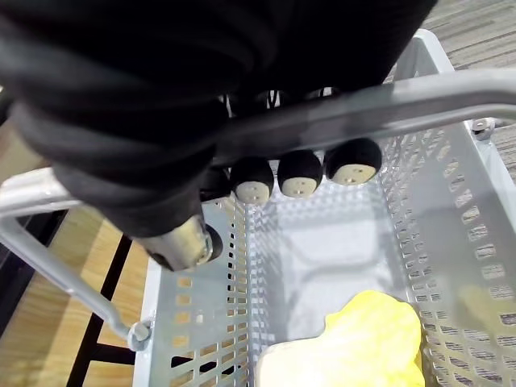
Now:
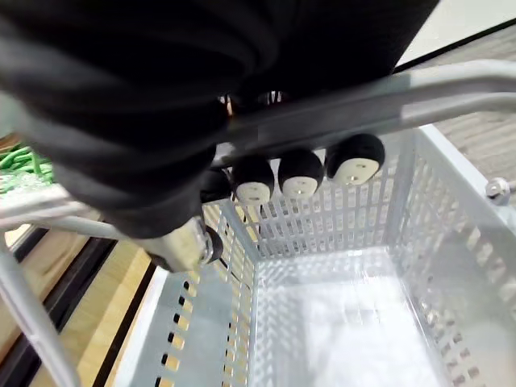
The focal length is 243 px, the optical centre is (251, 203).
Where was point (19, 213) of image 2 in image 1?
moved
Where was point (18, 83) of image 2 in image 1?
on the gripper
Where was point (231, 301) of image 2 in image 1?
hidden
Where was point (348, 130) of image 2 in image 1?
on the gripper
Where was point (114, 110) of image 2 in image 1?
on the gripper
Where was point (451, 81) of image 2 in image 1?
moved
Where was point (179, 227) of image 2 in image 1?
on the gripper
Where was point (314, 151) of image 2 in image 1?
on the gripper
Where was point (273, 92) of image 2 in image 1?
on the gripper
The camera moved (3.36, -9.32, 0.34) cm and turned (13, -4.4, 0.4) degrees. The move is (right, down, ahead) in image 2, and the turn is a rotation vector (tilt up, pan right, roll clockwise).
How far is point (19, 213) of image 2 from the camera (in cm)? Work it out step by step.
Same point in image 1: it moved, so can't triangulate
Estimated depth ~ 9.2 cm
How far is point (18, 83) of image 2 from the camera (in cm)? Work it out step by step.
Same point in image 1: it moves with the camera, so can't triangulate
Estimated depth ~ 4.0 cm
